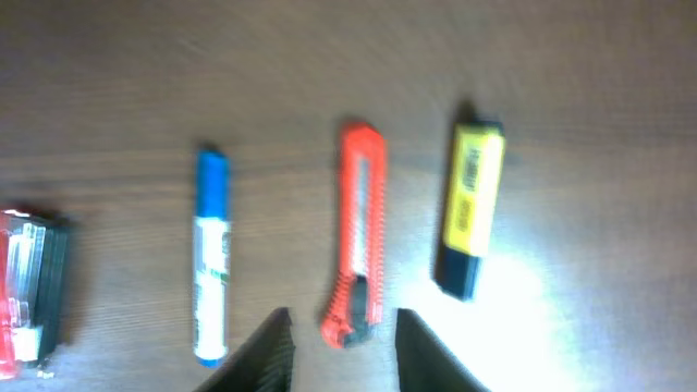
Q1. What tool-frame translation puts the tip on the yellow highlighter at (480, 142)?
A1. The displacement from the fingertips to the yellow highlighter in the end-effector frame is 7.9 cm to the right, 1.3 cm up and 13.1 cm forward.

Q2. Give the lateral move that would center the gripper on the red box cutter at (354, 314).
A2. I need to move sideways to line up with the red box cutter at (354, 314), and the move is 0.5 cm to the right.

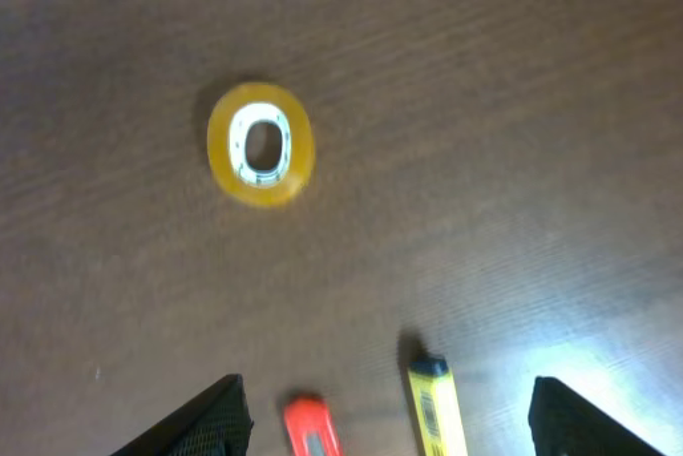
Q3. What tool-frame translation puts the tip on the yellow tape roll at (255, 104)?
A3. The displacement from the fingertips to the yellow tape roll in the end-effector frame is 6.7 cm to the left, 4.4 cm up and 14.3 cm forward.

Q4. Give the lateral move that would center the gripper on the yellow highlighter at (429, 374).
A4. I need to move sideways to line up with the yellow highlighter, and the move is 1.9 cm to the right.

